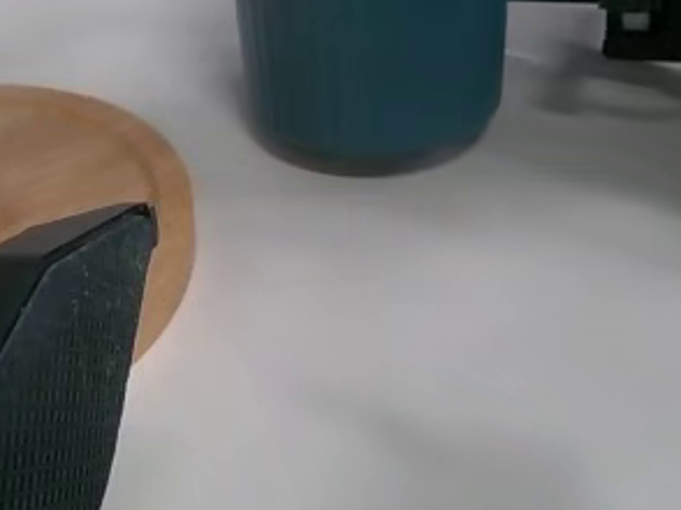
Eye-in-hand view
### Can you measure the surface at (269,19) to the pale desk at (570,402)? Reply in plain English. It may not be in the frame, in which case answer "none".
Close to 12.2 cm.

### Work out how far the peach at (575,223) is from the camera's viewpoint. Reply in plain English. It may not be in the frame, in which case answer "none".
none

